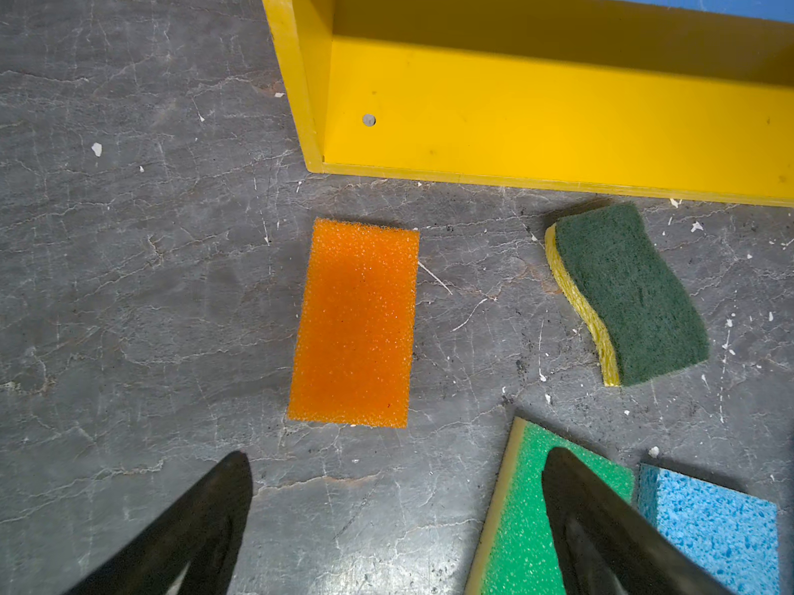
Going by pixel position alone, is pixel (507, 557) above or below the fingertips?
below
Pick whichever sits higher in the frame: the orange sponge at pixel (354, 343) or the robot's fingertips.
the orange sponge at pixel (354, 343)
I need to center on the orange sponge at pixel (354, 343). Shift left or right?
left
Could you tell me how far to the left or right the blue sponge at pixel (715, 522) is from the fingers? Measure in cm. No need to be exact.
19 cm right
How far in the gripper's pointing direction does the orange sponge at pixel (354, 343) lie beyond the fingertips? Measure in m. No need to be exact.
0.10 m
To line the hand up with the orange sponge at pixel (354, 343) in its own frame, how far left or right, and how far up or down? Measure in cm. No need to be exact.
3 cm left, then 3 cm down
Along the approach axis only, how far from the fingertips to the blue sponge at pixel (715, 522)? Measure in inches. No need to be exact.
2 in
